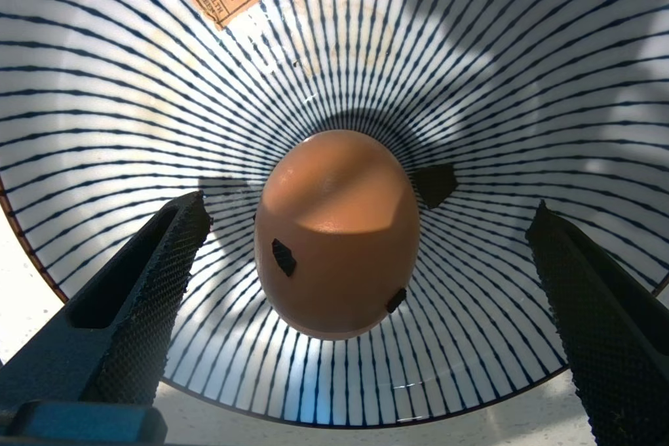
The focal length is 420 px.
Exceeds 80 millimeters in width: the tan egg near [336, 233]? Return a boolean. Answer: false
